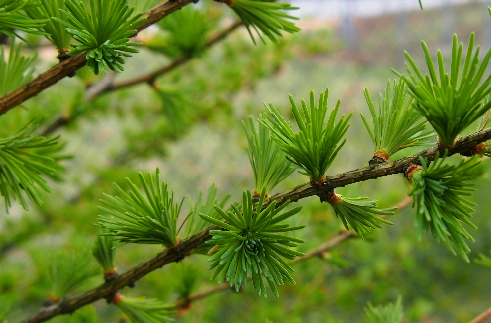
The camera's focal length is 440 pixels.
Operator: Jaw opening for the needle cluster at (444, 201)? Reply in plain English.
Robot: Roughly 0.02 meters.
